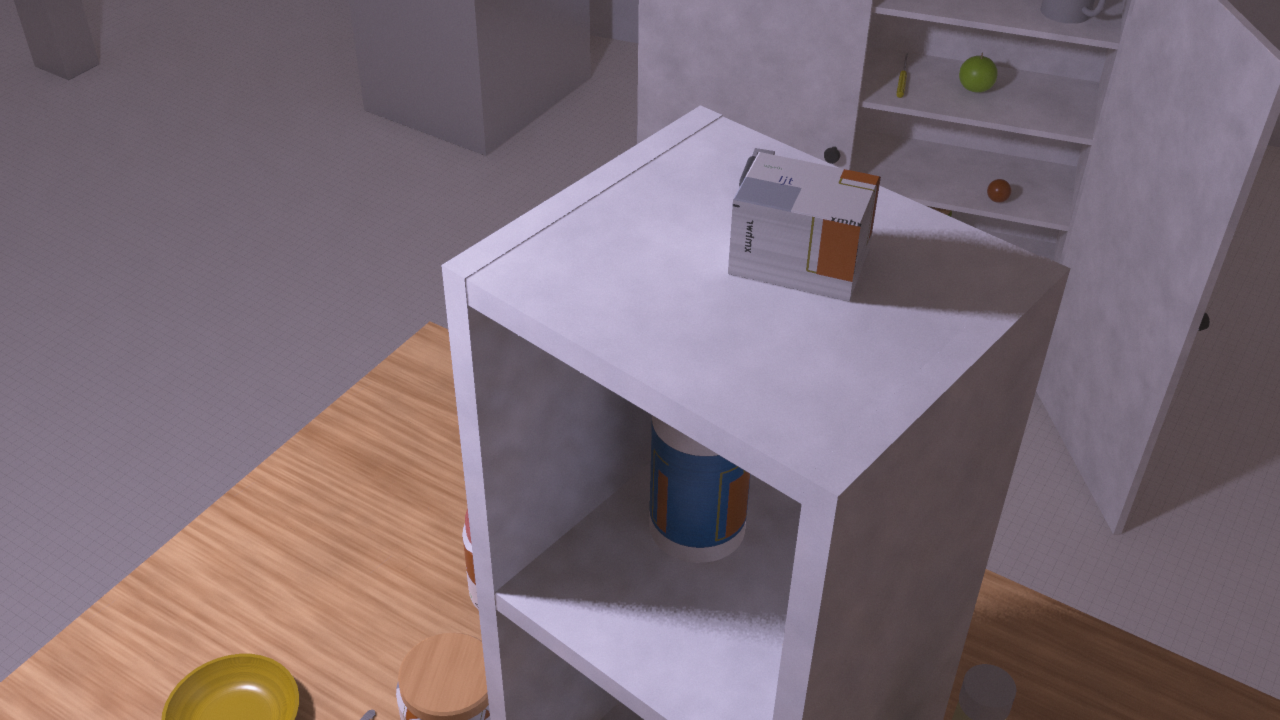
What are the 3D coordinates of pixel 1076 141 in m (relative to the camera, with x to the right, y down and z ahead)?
(0.691, -0.346, 2.115)

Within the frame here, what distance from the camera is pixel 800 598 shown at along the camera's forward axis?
634 millimetres

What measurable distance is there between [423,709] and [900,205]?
519mm

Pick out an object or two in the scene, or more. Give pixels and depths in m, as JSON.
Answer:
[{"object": "box", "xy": [802, 225], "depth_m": 0.659}]

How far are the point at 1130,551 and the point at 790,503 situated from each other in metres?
1.41

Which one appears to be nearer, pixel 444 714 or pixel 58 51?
pixel 444 714

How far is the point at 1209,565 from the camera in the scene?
6.944 ft

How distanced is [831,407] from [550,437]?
0.25 m

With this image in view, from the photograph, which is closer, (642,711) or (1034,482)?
(642,711)

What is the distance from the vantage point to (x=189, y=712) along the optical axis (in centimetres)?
109.3

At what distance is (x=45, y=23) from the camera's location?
3119 millimetres

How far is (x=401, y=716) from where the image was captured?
101.2cm

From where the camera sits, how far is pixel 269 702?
43.51 inches

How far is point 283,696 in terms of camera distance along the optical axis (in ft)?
3.62

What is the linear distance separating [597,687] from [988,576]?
1.300 feet

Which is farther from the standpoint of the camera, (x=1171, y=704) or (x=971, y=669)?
(x=1171, y=704)

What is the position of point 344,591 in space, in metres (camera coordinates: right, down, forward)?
(-0.265, 0.208, 1.199)

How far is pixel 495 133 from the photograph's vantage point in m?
2.98
